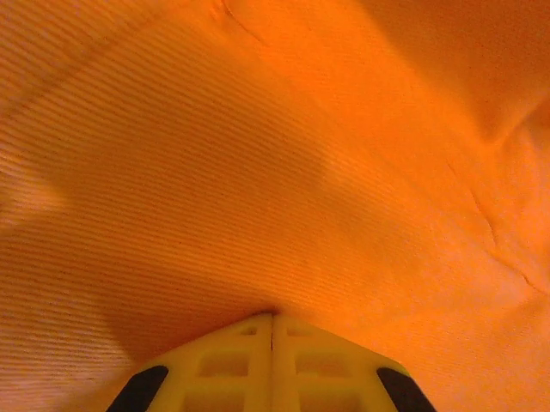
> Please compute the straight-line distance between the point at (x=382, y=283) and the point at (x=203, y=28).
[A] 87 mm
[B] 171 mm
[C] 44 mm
A
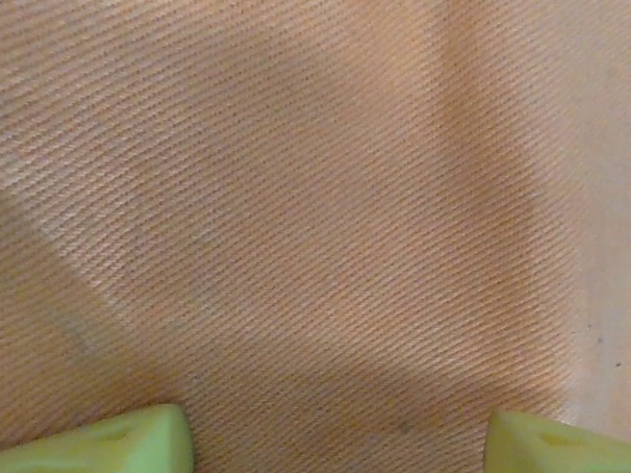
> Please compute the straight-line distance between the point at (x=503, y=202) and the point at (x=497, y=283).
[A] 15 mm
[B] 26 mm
A
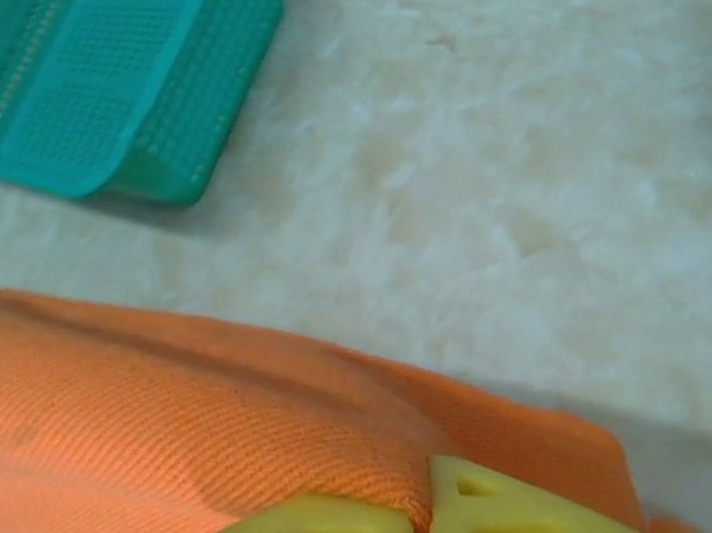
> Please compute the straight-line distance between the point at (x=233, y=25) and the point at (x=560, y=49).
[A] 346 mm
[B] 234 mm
B
